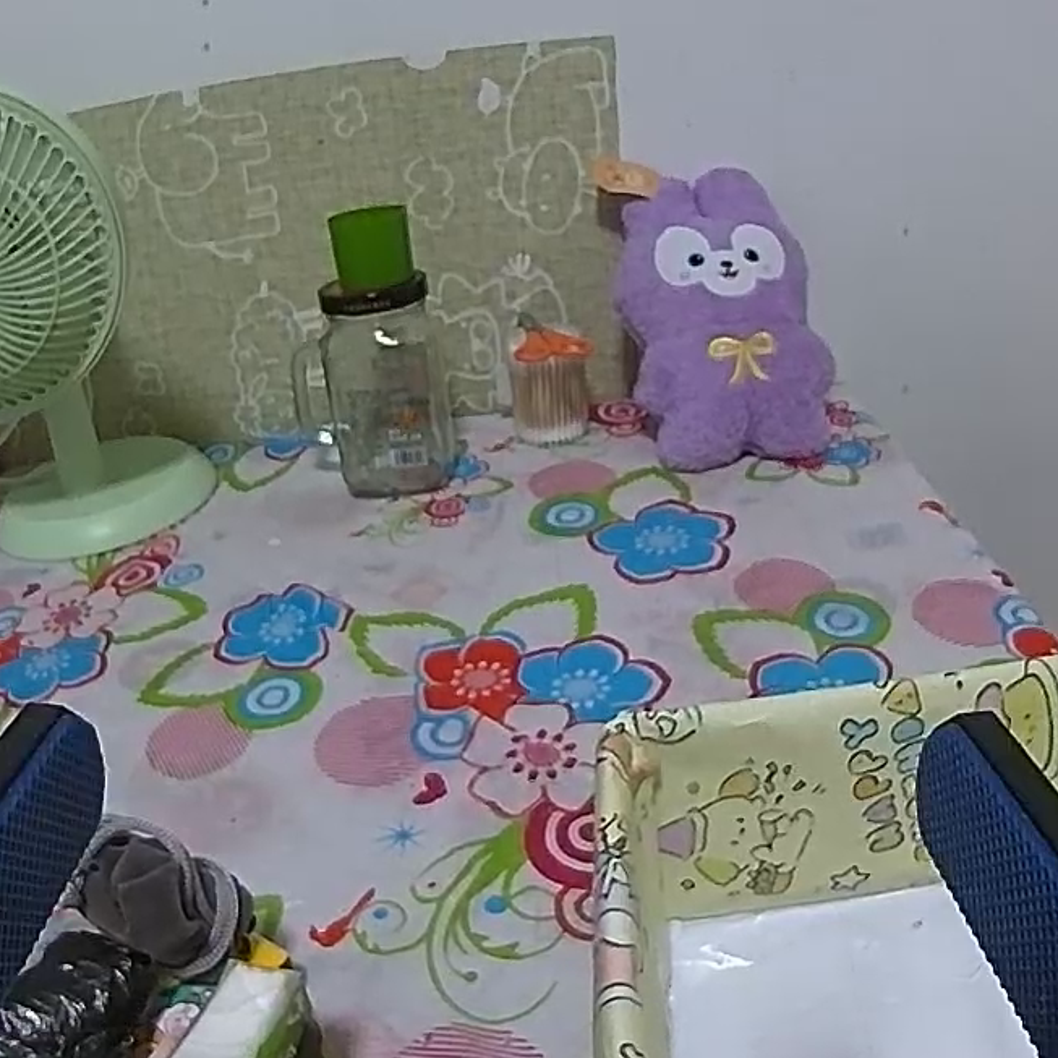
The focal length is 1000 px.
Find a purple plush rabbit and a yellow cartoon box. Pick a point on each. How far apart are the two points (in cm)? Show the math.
Purple plush rabbit: pixel (707, 285), depth ≈ 66.1 cm
Yellow cartoon box: pixel (734, 812), depth ≈ 28.6 cm
Gap across the image ≈ 22.6 cm
Depth gap = 66.1 - 28.6 = 37.5 cm
Straight-line distance = √(gap across the image² + depth gap²) = √(22.6² + 37.5²) = 43.8 cm
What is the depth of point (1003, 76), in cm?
70.8
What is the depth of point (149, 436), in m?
0.776
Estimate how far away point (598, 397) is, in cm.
80.0
